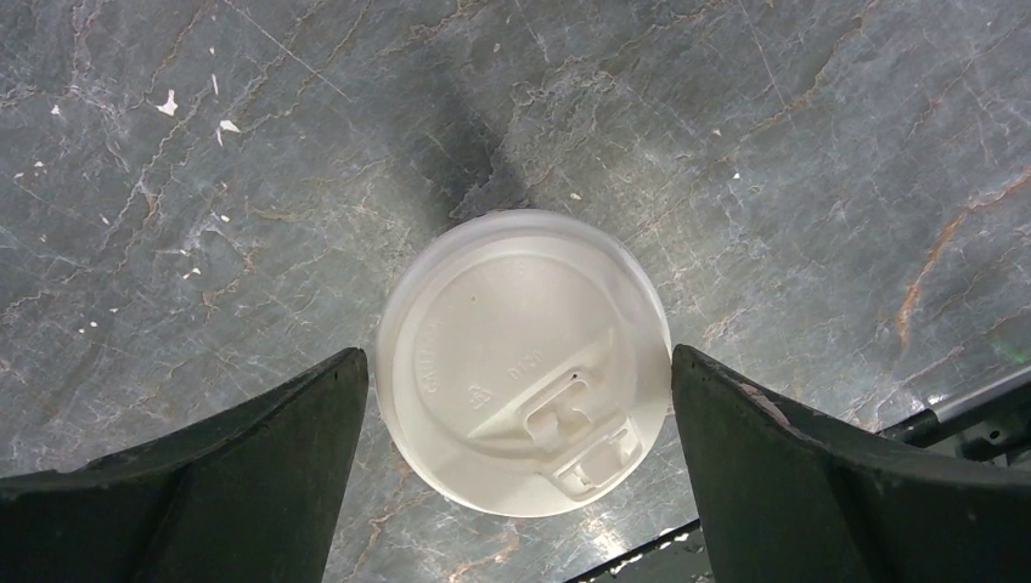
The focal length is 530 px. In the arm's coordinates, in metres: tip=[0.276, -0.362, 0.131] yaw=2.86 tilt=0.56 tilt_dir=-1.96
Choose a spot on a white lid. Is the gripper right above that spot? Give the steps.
White lid: at (524, 339)
Where the gripper would land: (517, 358)
Error right in the image ≈ 0.002 m
Error up in the image ≈ 0.008 m
Image right, in the arm's axes = (cos(yaw), sin(yaw)) = (cos(2.86), sin(2.86)) = (-0.961, 0.278)
Image up, in the arm's axes = (-sin(yaw), cos(yaw)) = (-0.278, -0.961)
Move = error right × image right + error up × image up = 0.002 × (-0.961, 0.278) + 0.008 × (-0.278, -0.961) = (-0.004, -0.007) m
Goal = tip + move = (0.276, -0.362) + (-0.004, -0.007) = (0.272, -0.369) m
Distance to move = √((-0.004)² + (-0.007)²) = 0.008 m
Lined up (within 0.02 m)? 0.008 < 0.02, so yes
